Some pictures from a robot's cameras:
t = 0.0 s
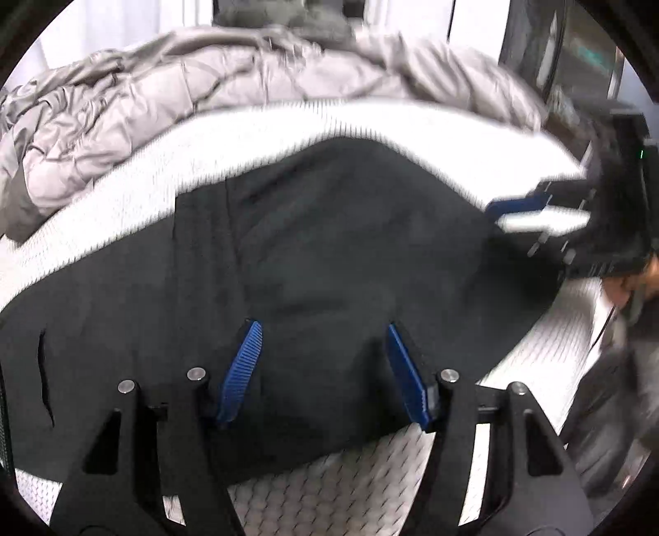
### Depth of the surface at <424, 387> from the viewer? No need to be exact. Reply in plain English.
The camera is separated from the surface at <424, 387> by 7 centimetres.

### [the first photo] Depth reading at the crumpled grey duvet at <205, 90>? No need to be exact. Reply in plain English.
The distance between the lens and the crumpled grey duvet at <205, 90> is 37 centimetres.

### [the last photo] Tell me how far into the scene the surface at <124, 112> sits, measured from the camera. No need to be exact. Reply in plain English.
The surface at <124, 112> is at a depth of 28 centimetres.

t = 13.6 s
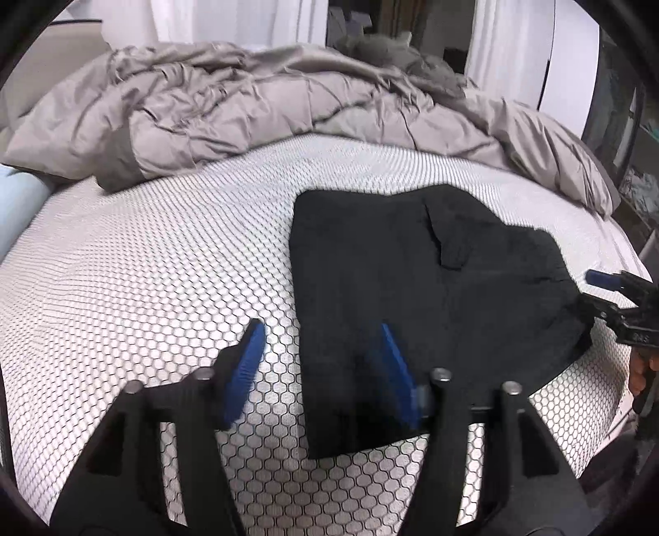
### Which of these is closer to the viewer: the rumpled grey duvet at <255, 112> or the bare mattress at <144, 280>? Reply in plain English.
In this photo, of the rumpled grey duvet at <255, 112> and the bare mattress at <144, 280>, the one closer to the camera is the bare mattress.

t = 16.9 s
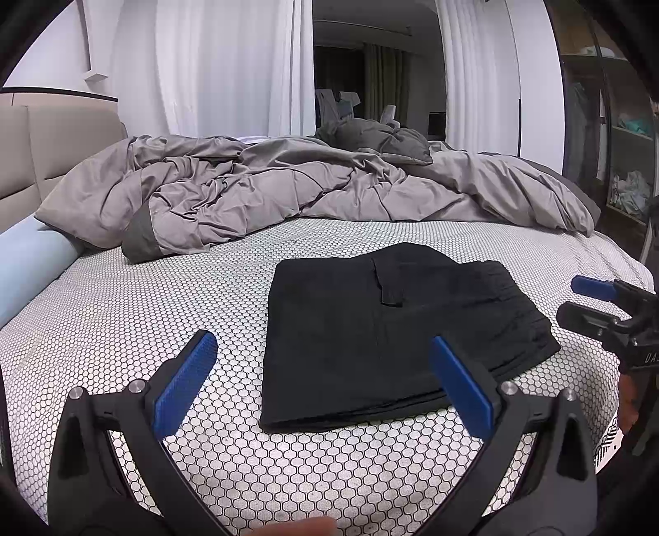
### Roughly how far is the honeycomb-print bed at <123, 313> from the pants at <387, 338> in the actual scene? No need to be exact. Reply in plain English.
The estimated distance from the pants at <387, 338> to the honeycomb-print bed at <123, 313> is 36 centimetres.

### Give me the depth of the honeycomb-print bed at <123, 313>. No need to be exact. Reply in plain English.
The estimated depth of the honeycomb-print bed at <123, 313> from the camera is 29 centimetres.

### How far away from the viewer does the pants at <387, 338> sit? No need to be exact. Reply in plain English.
The z-distance from the camera to the pants at <387, 338> is 23 centimetres.

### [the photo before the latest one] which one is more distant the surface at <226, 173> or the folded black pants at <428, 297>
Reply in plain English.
Of the surface at <226, 173> and the folded black pants at <428, 297>, the one sitting further away is the surface at <226, 173>.

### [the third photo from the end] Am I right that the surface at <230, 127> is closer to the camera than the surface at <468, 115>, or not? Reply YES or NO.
YES.

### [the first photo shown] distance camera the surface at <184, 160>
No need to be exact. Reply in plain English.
The camera is separated from the surface at <184, 160> by 28 centimetres.

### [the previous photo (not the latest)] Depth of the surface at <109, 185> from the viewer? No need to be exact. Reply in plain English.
From the lens, the surface at <109, 185> is about 29 centimetres away.

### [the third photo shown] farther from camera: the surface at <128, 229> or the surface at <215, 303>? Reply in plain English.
Looking at the surface at <128, 229> and the surface at <215, 303>, the one further back is the surface at <128, 229>.

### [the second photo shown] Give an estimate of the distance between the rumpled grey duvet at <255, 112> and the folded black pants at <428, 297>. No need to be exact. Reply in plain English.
From the rumpled grey duvet at <255, 112> to the folded black pants at <428, 297> it is 45 centimetres.

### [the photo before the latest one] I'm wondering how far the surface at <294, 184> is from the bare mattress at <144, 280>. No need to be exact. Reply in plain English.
Measured in 3D, the distance from the bare mattress at <144, 280> to the surface at <294, 184> is 25 centimetres.

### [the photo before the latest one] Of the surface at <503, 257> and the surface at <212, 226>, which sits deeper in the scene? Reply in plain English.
Comparing how far the surface at <503, 257> and the surface at <212, 226> are from the camera, the farther is the surface at <212, 226>.

